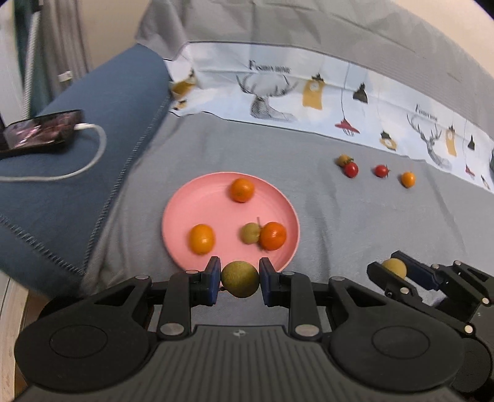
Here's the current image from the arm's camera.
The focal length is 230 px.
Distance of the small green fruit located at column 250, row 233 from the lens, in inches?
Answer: 12.5 inches
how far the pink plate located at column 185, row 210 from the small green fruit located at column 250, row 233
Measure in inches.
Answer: 4.1 inches
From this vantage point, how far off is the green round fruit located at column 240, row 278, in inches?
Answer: 5.0 inches
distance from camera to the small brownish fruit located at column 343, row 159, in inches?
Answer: 17.9 inches
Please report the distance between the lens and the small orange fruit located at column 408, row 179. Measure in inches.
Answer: 17.2 inches
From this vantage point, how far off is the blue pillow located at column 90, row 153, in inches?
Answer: 9.6 inches
